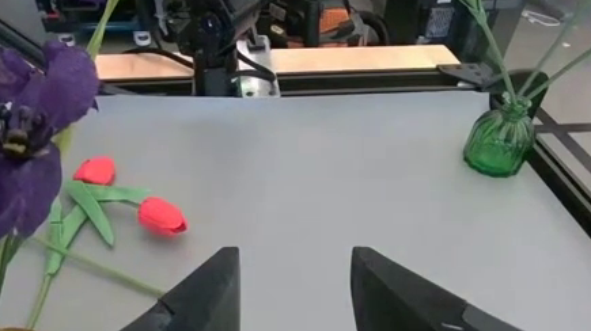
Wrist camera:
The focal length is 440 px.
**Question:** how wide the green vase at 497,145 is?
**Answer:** From the image, the width of the green vase at 497,145 is estimated at 63 millimeters.

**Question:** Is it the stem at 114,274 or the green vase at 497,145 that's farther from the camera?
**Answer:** Between the green vase at 497,145 and the stem at 114,274, the one that lies farther from the camera is the green vase.

